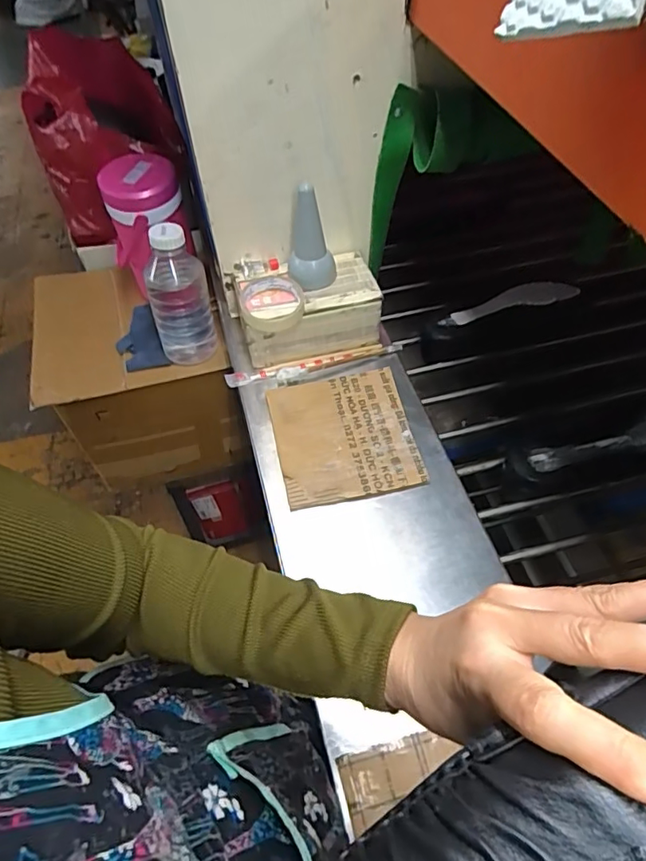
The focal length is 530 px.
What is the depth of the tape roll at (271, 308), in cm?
71.7
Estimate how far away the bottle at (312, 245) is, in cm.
70.3
